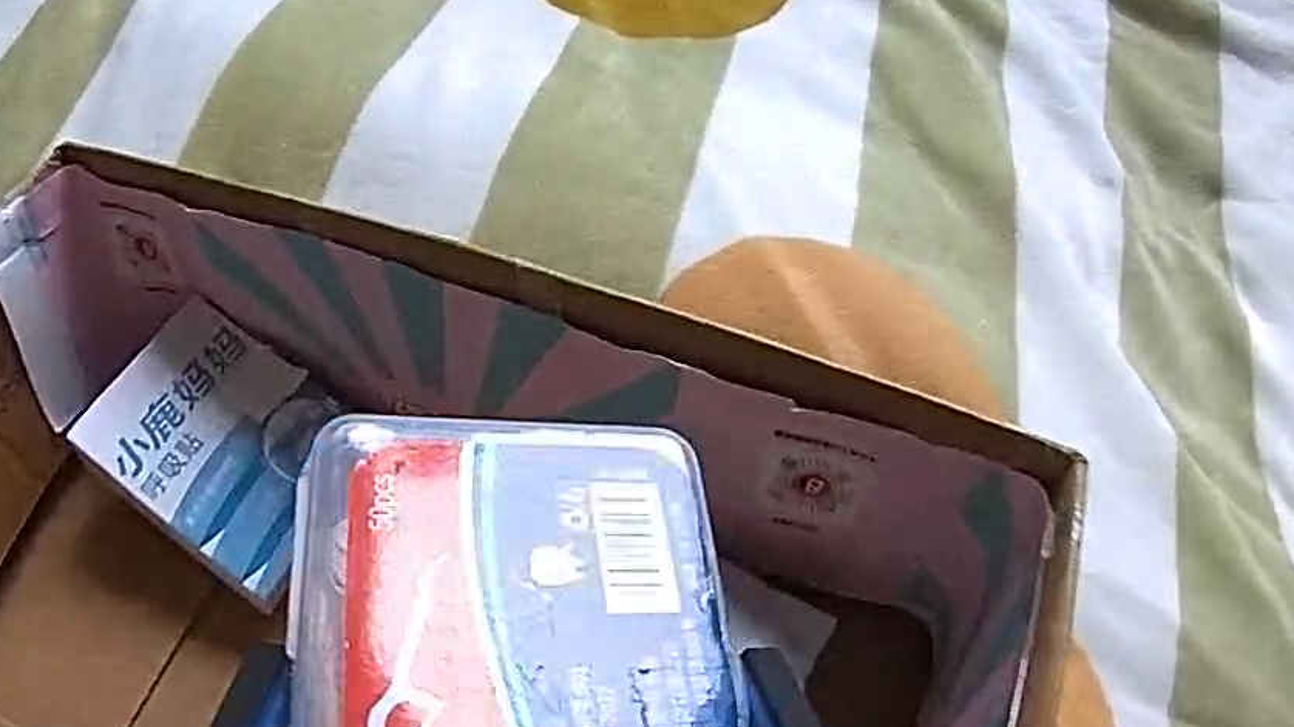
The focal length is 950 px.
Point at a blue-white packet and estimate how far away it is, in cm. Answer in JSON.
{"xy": [201, 476], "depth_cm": 28.5}
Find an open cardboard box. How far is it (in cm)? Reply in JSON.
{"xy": [1050, 553], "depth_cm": 18.4}
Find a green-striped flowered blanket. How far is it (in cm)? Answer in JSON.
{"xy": [1205, 152], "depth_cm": 37.6}
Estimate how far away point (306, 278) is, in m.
0.269
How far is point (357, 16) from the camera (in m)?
0.411
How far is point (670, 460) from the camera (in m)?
0.119
